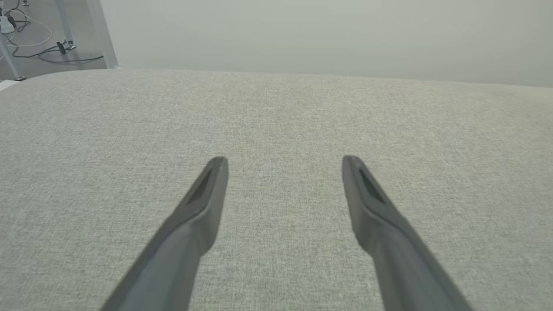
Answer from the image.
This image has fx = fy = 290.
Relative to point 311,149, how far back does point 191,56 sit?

by 37.4 cm

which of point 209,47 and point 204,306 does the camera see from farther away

The farther one is point 209,47.

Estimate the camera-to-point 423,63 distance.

Around 63.0 cm.

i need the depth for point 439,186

Maybe 23.5 cm.

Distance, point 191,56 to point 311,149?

About 48.6 cm.

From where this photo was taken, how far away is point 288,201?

Approximately 21.5 cm.

